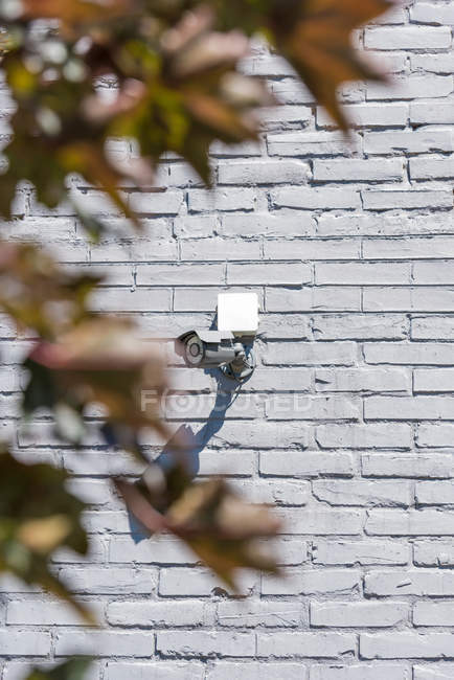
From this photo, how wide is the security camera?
Around 0.18 meters.
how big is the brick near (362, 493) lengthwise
Around 0.20 meters.
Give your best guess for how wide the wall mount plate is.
Around 0.10 meters.
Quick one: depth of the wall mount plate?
Around 2.77 meters.
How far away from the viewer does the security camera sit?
Around 2.71 meters.
